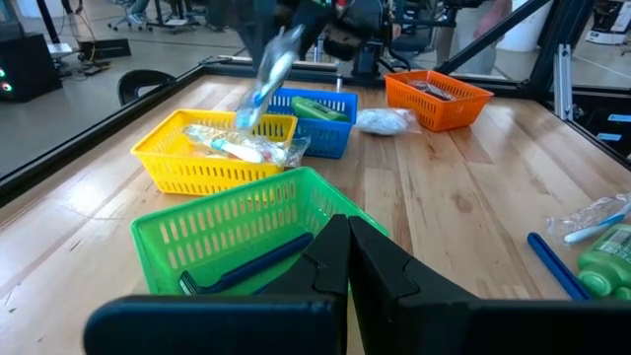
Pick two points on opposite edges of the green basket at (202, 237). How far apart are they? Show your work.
True size ≈ 15.2 cm
Edges: (140, 260), (348, 199)
Size in the image = √((348 - 140)² + (260 - 199)²) = 217 px
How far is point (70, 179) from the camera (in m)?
0.37
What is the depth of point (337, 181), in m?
0.39
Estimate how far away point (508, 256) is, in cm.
29.1
